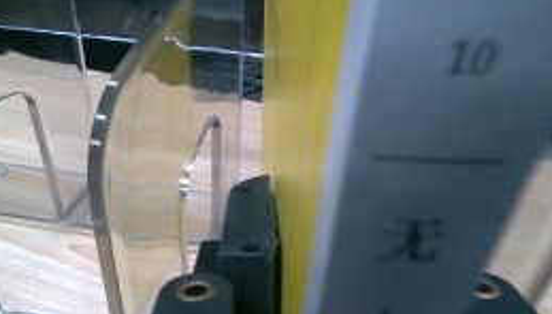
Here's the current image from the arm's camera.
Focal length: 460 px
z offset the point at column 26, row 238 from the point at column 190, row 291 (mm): 153
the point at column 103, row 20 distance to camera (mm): 209
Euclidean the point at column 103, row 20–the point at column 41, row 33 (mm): 32
